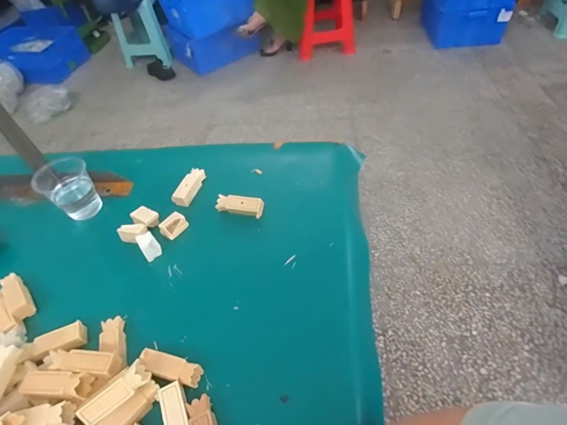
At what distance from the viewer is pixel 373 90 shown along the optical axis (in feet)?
6.045

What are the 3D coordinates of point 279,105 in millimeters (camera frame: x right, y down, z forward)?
(-22, -570, 1883)

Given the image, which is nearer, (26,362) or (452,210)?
(26,362)

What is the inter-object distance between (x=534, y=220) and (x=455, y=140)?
0.525m

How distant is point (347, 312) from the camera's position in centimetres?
38.6

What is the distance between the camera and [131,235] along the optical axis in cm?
45.9

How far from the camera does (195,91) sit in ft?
6.771

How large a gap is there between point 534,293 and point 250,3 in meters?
1.923

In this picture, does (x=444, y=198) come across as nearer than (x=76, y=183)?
No

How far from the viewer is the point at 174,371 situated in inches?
13.40

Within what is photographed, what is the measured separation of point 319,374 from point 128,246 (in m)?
0.310

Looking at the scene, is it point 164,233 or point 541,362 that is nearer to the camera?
point 164,233

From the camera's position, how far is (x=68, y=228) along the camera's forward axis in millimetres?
513

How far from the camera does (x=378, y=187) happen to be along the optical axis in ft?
4.887

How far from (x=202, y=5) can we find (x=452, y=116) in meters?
1.480

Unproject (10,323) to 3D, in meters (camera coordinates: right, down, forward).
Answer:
(-0.307, 0.125, 0.397)

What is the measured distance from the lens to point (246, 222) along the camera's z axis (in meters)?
0.477

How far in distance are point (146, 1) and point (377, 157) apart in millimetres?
1723

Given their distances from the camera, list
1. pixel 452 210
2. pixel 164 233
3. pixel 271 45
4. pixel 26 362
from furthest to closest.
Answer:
pixel 271 45 → pixel 452 210 → pixel 164 233 → pixel 26 362

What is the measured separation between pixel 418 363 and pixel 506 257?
49.9 cm

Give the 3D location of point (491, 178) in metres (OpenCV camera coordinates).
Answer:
(0.846, -0.140, 1.435)

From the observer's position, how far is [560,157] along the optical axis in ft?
4.719

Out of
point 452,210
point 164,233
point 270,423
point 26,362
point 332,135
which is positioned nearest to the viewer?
point 270,423
